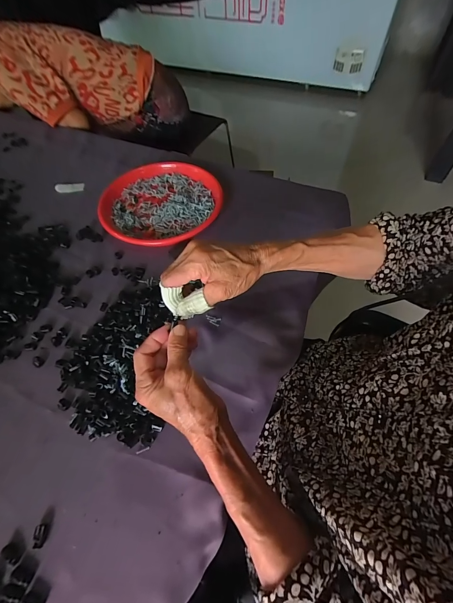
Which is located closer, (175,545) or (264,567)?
(264,567)

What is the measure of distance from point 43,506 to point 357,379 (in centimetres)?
38.0

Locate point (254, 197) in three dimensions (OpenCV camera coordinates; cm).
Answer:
(5.7, -21.3, 59.1)

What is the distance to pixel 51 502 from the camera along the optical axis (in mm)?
326

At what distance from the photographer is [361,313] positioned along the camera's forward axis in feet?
1.56

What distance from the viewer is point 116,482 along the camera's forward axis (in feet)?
1.10

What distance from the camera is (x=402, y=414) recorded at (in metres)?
0.23

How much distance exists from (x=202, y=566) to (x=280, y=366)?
0.24 m

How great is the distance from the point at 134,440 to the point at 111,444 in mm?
29

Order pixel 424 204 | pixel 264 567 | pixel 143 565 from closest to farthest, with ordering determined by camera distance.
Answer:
pixel 264 567
pixel 143 565
pixel 424 204

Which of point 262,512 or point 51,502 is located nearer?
point 262,512

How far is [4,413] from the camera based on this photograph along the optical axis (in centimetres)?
38.2

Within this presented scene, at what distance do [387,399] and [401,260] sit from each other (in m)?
0.17

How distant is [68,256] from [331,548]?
553 mm

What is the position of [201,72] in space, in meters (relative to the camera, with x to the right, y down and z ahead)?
(-0.181, -1.631, 2.063)

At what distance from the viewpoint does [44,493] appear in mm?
331

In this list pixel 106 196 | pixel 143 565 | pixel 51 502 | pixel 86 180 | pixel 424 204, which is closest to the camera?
pixel 143 565

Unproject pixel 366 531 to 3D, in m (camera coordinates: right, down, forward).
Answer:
(0.089, 0.147, 0.183)

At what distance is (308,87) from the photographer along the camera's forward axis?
1.84 metres

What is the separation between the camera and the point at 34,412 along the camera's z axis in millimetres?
382

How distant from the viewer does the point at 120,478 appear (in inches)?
13.30

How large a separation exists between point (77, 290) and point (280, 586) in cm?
45.7

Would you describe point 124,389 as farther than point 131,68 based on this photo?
No
